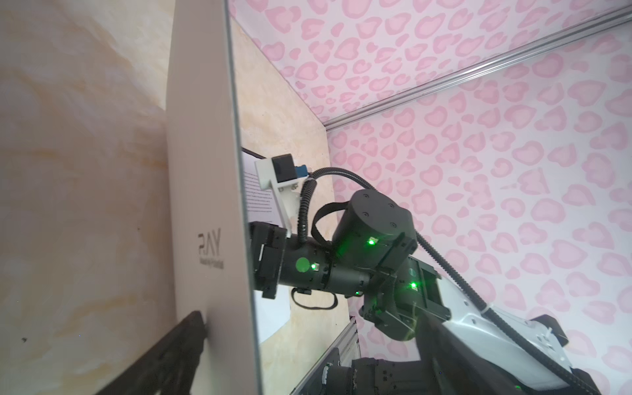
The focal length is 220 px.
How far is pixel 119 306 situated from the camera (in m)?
0.209

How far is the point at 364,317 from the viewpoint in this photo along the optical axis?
24.8 centimetres

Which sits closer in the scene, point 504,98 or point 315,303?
point 315,303

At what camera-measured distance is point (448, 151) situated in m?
0.768

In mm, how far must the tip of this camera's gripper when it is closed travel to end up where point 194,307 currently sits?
77

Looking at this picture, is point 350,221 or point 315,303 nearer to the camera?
point 350,221

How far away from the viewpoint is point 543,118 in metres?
0.666

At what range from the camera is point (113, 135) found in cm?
23.1

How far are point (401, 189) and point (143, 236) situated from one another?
0.785 m

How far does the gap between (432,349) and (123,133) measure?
31.7 cm

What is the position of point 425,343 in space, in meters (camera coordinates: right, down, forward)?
(0.046, 0.053, 0.086)

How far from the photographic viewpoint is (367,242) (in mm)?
203

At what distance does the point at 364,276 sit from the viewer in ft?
0.811

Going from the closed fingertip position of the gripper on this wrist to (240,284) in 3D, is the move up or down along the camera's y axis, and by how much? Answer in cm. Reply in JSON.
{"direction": "up", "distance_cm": 2.3}

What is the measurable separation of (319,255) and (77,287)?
0.707 ft

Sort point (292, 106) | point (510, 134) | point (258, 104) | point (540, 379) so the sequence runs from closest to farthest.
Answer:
1. point (540, 379)
2. point (258, 104)
3. point (292, 106)
4. point (510, 134)

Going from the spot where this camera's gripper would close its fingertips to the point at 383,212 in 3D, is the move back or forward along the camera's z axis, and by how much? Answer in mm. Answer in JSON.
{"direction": "forward", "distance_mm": 120}

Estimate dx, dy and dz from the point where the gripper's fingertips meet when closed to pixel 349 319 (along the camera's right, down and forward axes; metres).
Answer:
(0.140, 0.340, 0.665)

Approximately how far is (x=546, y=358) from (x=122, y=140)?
20.32 inches

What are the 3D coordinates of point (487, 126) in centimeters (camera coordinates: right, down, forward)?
(59.1, -21.8, 72.7)

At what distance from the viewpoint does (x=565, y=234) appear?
61.8 cm

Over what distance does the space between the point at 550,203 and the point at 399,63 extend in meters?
0.587

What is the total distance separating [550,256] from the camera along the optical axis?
62.4cm

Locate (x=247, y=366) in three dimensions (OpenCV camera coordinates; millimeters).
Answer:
(-20, 50, 71)

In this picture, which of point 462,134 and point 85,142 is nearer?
point 85,142

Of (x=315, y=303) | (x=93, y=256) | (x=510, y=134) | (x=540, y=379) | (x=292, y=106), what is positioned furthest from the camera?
(x=510, y=134)

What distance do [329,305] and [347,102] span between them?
66.8 cm
